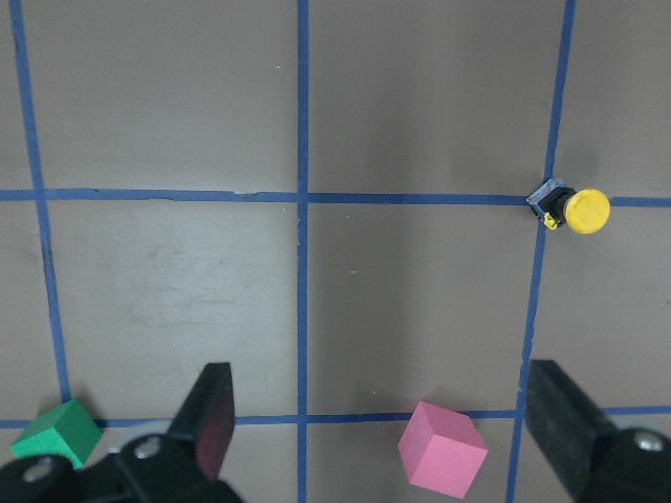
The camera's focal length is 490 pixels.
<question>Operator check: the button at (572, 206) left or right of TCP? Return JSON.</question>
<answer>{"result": "right"}</answer>
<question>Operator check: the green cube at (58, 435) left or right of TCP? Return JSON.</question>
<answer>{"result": "left"}</answer>
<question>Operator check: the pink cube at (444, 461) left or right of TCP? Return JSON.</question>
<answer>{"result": "right"}</answer>
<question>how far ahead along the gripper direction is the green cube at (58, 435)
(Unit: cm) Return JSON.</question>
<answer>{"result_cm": 26.0}</answer>
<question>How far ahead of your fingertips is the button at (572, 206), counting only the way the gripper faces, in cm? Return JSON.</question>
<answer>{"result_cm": 26.8}</answer>
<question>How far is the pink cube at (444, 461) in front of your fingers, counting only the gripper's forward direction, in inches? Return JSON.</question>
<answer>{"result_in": 11.0}</answer>
